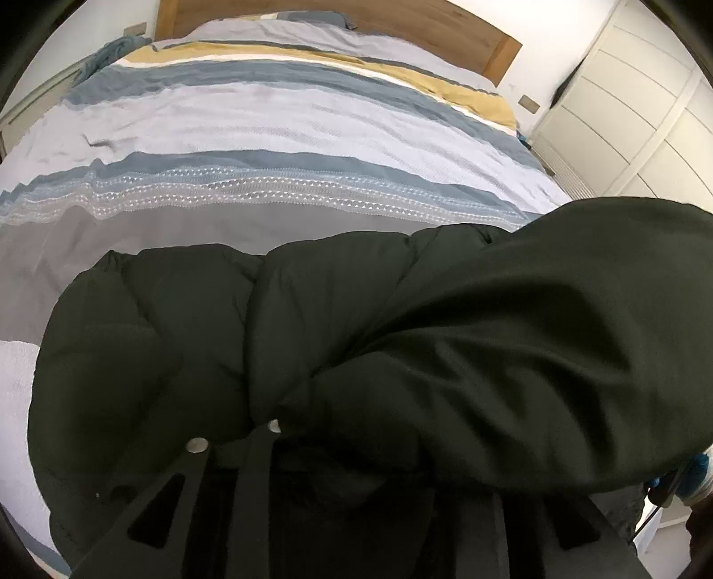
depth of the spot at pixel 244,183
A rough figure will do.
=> approximately 27 centimetres
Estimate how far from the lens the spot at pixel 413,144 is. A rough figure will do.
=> approximately 44 centimetres
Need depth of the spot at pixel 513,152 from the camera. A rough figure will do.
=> approximately 72 centimetres
